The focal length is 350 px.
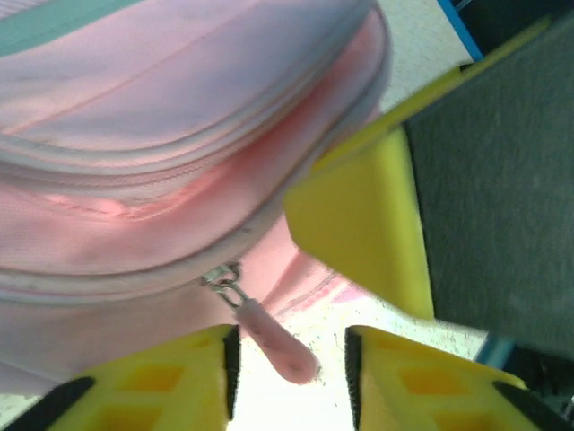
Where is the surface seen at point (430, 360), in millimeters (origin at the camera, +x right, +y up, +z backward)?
(29, -29, -69)

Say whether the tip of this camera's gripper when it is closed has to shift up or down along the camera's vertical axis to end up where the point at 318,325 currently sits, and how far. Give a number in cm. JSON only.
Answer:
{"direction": "down", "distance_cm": 4.2}

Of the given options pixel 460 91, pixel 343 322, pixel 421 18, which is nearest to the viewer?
pixel 460 91

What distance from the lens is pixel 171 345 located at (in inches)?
3.04

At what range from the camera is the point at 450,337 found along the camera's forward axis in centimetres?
30.4

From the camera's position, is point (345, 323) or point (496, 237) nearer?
point (496, 237)

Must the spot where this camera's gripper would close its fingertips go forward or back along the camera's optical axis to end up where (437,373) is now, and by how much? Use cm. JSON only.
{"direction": "back", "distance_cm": 2.4}

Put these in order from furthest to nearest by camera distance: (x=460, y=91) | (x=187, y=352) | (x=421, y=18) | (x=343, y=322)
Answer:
1. (x=421, y=18)
2. (x=343, y=322)
3. (x=187, y=352)
4. (x=460, y=91)

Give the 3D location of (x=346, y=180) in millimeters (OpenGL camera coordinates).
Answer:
(11, 6, -65)

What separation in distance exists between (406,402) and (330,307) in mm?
198

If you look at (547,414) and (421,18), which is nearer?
(547,414)

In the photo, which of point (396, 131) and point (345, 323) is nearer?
point (396, 131)

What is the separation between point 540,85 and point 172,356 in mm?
79

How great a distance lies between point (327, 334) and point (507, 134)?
0.215m

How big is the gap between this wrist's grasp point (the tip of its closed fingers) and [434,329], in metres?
0.247

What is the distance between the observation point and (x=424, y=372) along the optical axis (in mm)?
69

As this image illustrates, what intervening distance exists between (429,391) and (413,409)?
0.062 ft

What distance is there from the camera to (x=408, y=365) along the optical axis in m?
0.069

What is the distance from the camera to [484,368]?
2.64 inches

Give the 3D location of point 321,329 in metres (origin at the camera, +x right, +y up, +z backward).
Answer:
(0.024, -0.079, -0.242)

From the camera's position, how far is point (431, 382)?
7.0 centimetres

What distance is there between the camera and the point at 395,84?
0.385 m

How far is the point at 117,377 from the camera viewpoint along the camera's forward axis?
65 mm

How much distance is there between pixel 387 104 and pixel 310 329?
247 millimetres

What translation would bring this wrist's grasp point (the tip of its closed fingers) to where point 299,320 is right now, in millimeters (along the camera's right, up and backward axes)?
(7, -36, -142)

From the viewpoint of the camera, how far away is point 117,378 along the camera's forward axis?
2.55 inches

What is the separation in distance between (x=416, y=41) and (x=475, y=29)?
190mm
